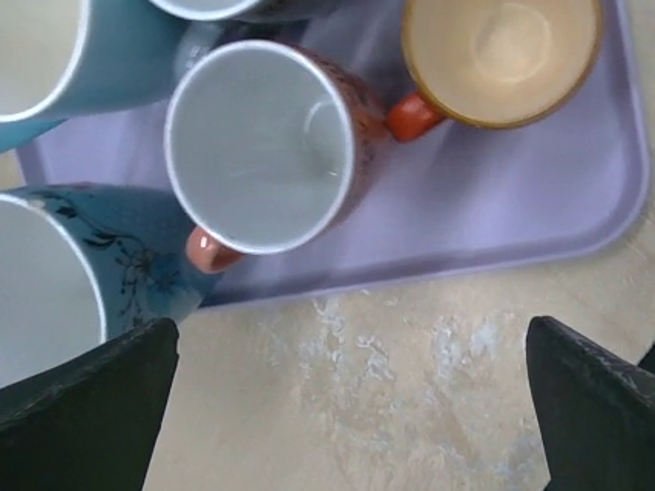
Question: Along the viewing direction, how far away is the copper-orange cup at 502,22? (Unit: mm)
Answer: Approx. 242 mm

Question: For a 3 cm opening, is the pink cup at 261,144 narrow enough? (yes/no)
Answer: No

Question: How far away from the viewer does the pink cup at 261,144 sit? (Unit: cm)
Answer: Approx. 24 cm

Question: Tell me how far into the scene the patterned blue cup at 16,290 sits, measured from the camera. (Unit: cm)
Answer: Approx. 25 cm

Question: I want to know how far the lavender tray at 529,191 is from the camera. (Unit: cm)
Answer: Approx. 26 cm

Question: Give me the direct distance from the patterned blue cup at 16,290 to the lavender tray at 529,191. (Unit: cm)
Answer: Approx. 22 cm

